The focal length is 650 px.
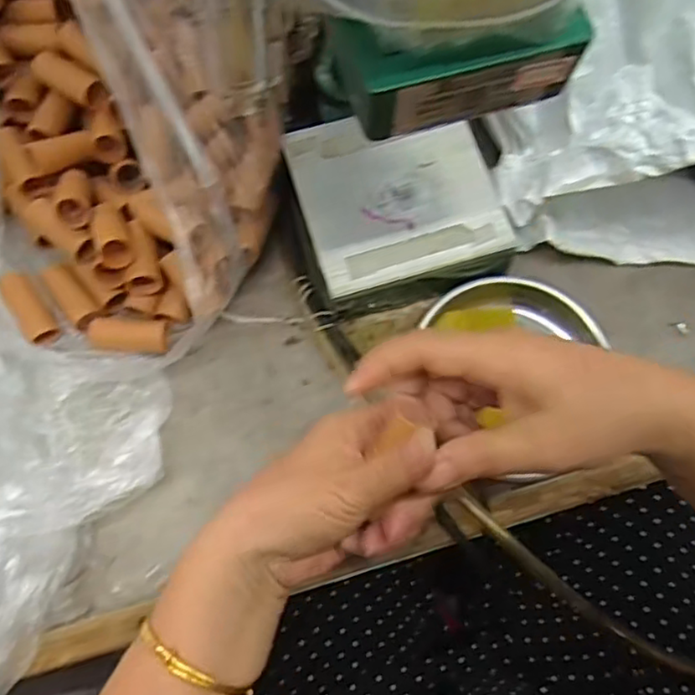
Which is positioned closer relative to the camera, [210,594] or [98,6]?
[210,594]

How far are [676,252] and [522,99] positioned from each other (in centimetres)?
23.1

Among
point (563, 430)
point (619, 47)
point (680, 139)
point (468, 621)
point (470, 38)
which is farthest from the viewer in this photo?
point (468, 621)

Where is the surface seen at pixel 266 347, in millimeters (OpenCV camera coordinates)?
(-54, 0, 435)

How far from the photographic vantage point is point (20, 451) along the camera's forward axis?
0.376 meters

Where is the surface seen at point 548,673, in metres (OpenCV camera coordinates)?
(0.139, 0.225, 0.450)

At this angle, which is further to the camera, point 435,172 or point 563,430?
point 435,172

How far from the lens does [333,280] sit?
0.398 meters

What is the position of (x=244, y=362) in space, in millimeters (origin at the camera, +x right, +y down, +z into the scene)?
(-68, 10, 432)

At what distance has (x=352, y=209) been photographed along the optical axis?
41.6cm

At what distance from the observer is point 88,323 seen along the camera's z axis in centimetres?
42.0

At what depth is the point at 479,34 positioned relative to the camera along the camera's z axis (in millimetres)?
242

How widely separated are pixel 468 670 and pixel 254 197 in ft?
1.202

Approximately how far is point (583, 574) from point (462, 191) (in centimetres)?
29.7

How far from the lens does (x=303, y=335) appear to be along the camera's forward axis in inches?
17.25

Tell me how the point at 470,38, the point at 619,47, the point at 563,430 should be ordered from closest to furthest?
the point at 470,38 → the point at 563,430 → the point at 619,47

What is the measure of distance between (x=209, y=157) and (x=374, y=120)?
0.169 m

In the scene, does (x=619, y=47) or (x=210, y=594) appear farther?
(x=619, y=47)

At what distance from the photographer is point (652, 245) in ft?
1.477

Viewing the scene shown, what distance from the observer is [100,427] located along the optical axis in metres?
0.418

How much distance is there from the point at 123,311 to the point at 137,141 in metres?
0.108

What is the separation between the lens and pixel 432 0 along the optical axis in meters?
0.228
